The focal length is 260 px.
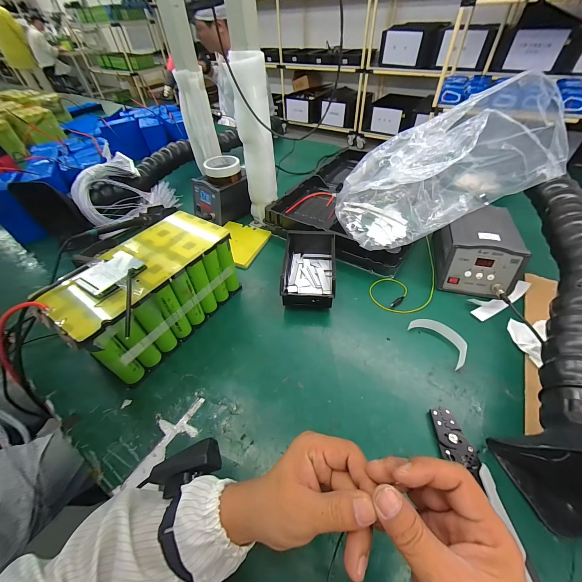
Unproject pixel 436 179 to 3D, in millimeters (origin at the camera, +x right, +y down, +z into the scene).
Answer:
(315, -241, 566)

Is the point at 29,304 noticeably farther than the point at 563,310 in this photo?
No

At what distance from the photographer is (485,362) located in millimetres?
434

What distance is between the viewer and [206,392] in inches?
16.45

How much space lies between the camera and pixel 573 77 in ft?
5.186

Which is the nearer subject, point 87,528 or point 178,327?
point 87,528

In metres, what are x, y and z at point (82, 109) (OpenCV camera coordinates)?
(-1.399, -1.216, 1.757)

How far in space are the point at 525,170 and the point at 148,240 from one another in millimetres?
701

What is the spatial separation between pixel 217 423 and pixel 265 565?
0.165 m

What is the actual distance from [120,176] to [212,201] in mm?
312

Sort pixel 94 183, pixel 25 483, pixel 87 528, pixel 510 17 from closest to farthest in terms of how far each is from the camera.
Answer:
pixel 87 528
pixel 25 483
pixel 94 183
pixel 510 17

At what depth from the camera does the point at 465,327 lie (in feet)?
1.557

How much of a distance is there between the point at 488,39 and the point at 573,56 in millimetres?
489

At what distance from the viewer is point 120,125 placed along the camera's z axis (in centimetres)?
107.9

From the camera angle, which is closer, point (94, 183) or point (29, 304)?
point (29, 304)

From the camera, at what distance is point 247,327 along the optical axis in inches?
19.90

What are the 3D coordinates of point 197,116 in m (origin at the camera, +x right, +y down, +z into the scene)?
(-0.239, -0.448, 0.674)

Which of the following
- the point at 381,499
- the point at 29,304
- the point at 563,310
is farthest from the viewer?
the point at 563,310

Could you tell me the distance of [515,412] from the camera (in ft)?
1.249

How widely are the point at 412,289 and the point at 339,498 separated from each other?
0.441m

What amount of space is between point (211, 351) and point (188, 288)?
117mm

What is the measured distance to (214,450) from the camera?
29.5 centimetres

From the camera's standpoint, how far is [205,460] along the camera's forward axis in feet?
0.906
